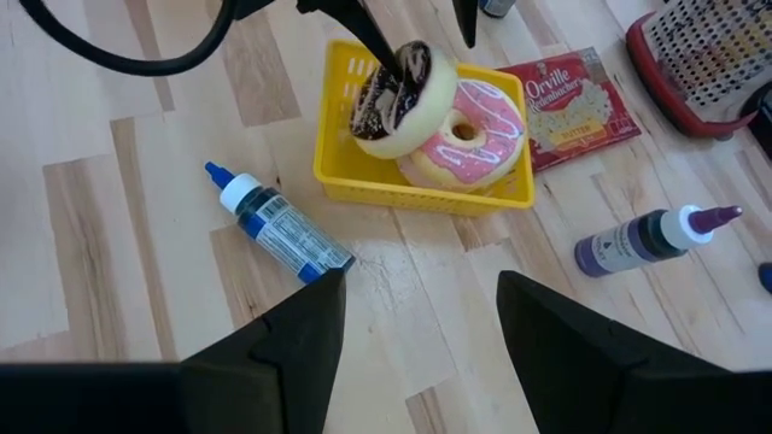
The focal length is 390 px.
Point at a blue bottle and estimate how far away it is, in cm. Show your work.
Location: (272, 221)
Edge pixels: (256, 241), (288, 203)
Size in pixels = sqrt((288 - 256)**2 + (241 - 203)**2) = 50 px
True size ~ 3.2 cm
Depth = focal length * true size / size in pixels = 390 * 3.2 / 50 = 25.0 cm
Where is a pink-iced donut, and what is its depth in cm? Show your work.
Location: (467, 156)
Edge pixels: (441, 187), (506, 96)
Size in pixels = sqrt((506 - 441)**2 + (187 - 96)**2) = 112 px
True size ~ 8.0 cm
Depth = focal length * true size / size in pixels = 390 * 8.0 / 112 = 27.9 cm
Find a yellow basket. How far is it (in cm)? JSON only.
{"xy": [339, 162], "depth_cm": 31.1}
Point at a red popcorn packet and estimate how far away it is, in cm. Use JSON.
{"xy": [580, 121], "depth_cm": 37.4}
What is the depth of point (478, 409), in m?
0.276
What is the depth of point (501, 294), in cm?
10.4
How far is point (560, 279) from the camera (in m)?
0.327
